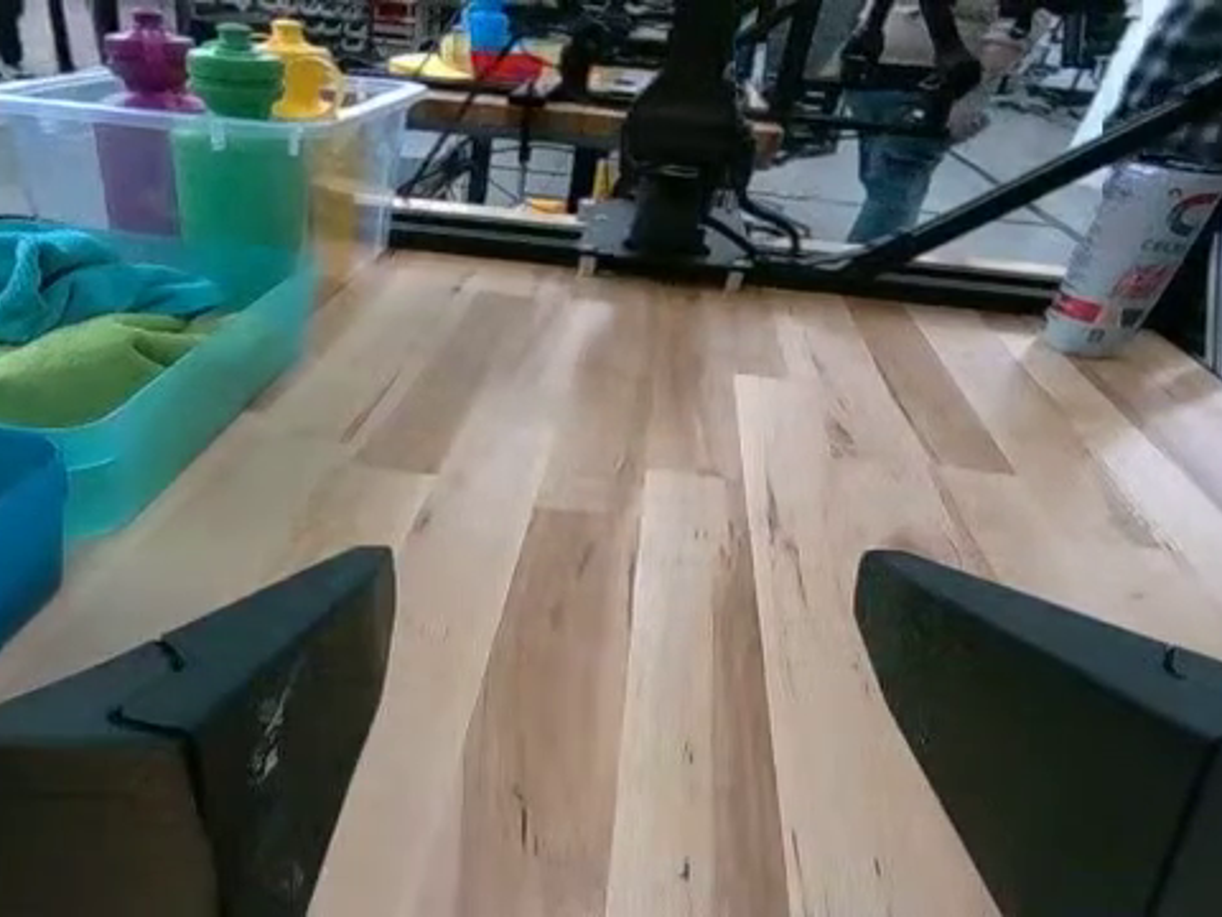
Input: Which one is deeper in the image, the can or the teal cloth at (x=26, y=281)?
1. the can
2. the teal cloth
Output: 1. the can
Input: Can you see whether the lime-green cloth at (x=49, y=383) or the purple bottle is farther from the camera?
1. the purple bottle
2. the lime-green cloth
Output: 1. the purple bottle
Input: What's the grasp width for the can?
1. 2 inches
2. 3 inches
Output: 2. 3 inches
Input: how far is it the can at (x=1162, y=192) to the lime-green cloth at (x=49, y=383)
1. 31 inches
2. 9 inches
3. 56 inches
4. 17 inches
Output: 1. 31 inches
